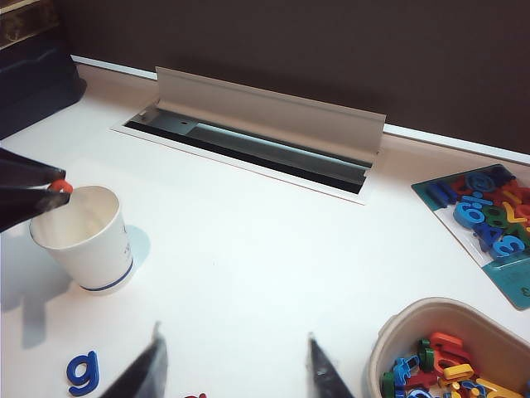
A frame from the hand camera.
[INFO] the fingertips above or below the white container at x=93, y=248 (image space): below
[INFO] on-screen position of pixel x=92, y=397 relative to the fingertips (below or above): below
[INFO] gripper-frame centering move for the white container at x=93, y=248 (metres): left by 0.140, down by 0.116
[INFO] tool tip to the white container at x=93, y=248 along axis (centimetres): 17.8
